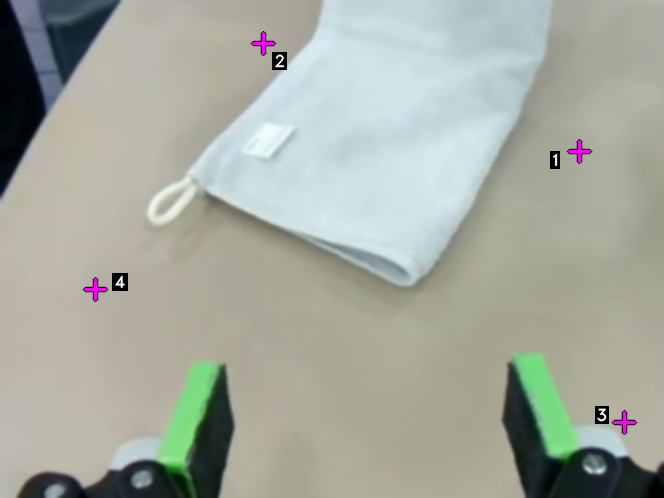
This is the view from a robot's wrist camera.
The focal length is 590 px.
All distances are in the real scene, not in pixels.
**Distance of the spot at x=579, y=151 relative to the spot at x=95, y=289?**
About 33.9 centimetres.

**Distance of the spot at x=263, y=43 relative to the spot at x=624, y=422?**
About 38.4 centimetres.

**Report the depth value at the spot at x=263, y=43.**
About 46.3 centimetres.

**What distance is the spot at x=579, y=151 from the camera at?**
About 39.0 centimetres.

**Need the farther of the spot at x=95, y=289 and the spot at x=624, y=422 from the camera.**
The spot at x=95, y=289.

